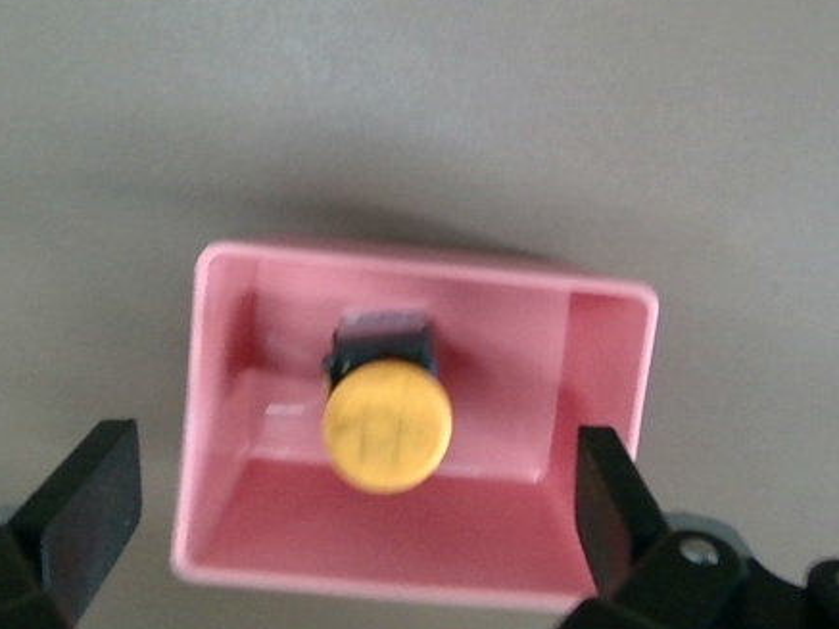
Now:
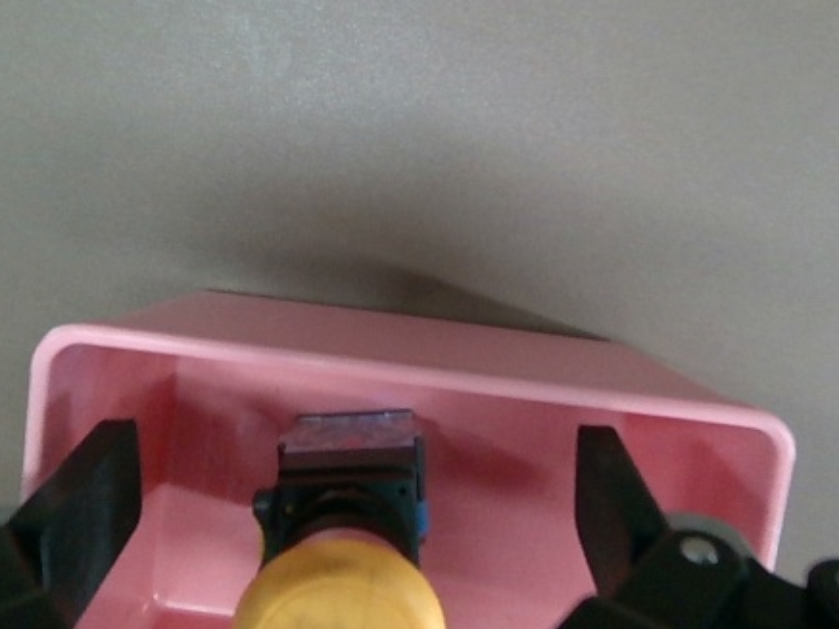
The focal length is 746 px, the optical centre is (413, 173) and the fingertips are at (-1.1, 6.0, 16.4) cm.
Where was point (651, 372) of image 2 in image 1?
[577, 269]
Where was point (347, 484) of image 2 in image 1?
[383, 347]
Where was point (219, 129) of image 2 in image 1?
[281, 120]
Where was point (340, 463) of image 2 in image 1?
[377, 337]
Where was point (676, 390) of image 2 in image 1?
[589, 277]
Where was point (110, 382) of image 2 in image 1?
[230, 285]
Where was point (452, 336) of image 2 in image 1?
[448, 252]
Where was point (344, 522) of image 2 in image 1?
[385, 361]
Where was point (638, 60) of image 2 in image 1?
[572, 66]
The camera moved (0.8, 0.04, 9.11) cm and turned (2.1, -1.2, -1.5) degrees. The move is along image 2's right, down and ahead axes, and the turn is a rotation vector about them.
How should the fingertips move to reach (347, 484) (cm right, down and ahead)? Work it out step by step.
Match in image 1: (383, 347)
Lens distortion: small
Corrected for the turn = (383, 347) rotated by (-2.1, 1.2, 1.5) degrees = (393, 375)
Parallax in y = 375 - 484 = -109 px
Pixels from centre = 375 - 173 = 202 px
Depth = (focal length * move down - pixels from centre * move ahead) / parallax = (746 * 0.04 - 202 * 9.11) / (-109) = (29.84 - 1840.22) / (-109) = -1810.38 / (-109) = 16.6 cm
Right of the camera = (x - centre x) * depth / focal length = (347 - 413) * 16.6 / 746 = -1.5 cm
Down from the camera = (y - centre y) * depth / focal length = (484 - 173) * 16.6 / 746 = 6.9 cm
Offset = (right, down, depth) - fingertips = (-1.5, 6.9, 16.6) - (-1.1, 6.0, 16.4) = (-0.4, 0.9, 0.2) cm
Between the fingers? maybe
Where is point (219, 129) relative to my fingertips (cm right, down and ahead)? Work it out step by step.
Match in image 1: (281, 120)
Lens distortion: small
Corrected for the turn = (281, 120) rotated by (-2.1, 1.2, 1.5) degrees = (298, 144)
Parallax in x = 298 - 219 = 79 px
Pixels from centre = 298 - 413 = -115 px
Depth = (focal length * move right - pixels from centre * move ahead) / parallax = (746 * 0.8 - (-115) * 9.11) / 79 = (596.8 - (-1047.65)) / 79 = 1644.45 / 79 = 20.8 cm
Right of the camera = (x - centre x) * depth / focal length = (219 - 413) * 20.8 / 746 = -5.4 cm
Down from the camera = (y - centre y) * depth / focal length = (129 - 173) * 20.8 / 746 = -1.2 cm
Offset = (right, down, depth) - fingertips = (-5.4, -1.2, 20.8) - (-1.1, 6.0, 16.4) = (-4.3, -7.2, 4.4) cm
Between the fingers? no
